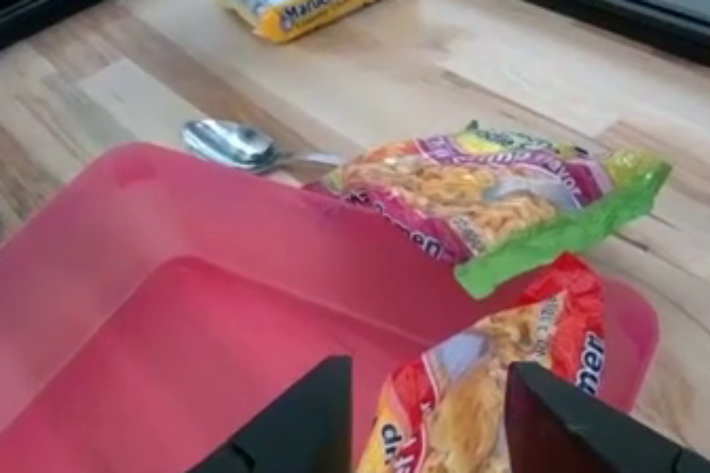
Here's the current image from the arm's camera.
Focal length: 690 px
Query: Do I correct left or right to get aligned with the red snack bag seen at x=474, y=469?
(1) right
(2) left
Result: 1
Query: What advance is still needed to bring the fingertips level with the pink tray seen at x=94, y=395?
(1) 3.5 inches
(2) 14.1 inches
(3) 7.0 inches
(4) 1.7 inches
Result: 3
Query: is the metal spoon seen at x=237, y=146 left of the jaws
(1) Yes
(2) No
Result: 1
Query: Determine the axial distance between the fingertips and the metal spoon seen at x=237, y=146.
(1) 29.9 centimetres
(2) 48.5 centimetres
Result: 1
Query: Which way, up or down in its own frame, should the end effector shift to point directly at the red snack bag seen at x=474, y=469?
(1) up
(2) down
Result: 2
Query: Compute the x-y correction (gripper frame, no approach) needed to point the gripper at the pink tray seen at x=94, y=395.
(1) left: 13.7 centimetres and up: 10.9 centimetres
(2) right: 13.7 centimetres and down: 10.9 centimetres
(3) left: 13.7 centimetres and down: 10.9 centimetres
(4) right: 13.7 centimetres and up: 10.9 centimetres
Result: 3
